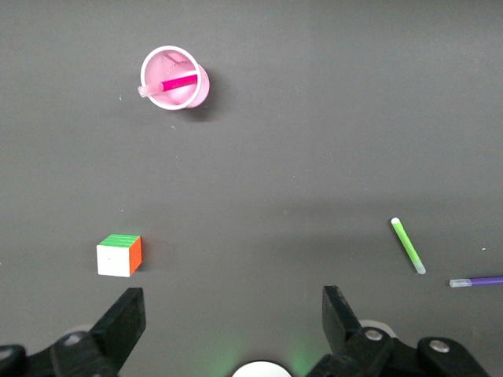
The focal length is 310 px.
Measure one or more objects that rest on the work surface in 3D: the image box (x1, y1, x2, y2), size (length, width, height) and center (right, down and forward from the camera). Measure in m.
white green orange cube: [97, 234, 142, 277]; [0.067, 0.065, 0.060]; [-0.253, 0.126, 0.595] m

